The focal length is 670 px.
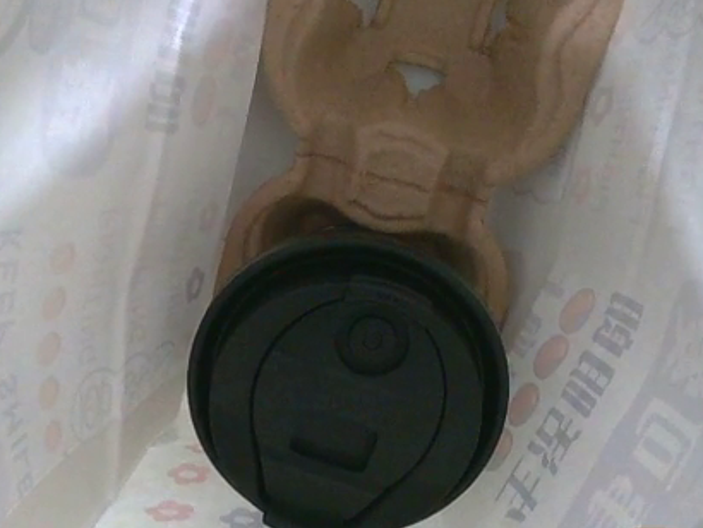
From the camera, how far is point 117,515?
0.18 m

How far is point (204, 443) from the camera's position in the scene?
0.582 ft

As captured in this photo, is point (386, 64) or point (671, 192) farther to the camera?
point (386, 64)

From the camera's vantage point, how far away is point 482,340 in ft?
0.57

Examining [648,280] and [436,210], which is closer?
[648,280]

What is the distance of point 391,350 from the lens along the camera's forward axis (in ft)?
0.55

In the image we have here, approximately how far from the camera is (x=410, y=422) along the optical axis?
0.561 feet

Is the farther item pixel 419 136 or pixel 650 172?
pixel 419 136

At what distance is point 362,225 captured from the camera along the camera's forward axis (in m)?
0.25

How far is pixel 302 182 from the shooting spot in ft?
0.81

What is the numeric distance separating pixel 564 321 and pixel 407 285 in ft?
0.18

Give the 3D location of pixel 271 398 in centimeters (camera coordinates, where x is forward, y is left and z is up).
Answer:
(17.0, 2.1, -3.5)

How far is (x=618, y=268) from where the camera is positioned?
17.4 centimetres

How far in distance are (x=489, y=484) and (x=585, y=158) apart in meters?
0.10

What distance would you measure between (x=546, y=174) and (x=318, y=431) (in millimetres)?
123

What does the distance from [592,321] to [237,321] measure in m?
0.09

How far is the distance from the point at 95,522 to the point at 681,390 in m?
0.15

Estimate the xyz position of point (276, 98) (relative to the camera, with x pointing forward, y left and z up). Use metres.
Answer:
(0.239, 0.027, 0.058)

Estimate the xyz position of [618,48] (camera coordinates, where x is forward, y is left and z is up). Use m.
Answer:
(0.210, -0.078, 0.063)

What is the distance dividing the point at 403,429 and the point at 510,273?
0.09 m

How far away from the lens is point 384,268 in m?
0.17
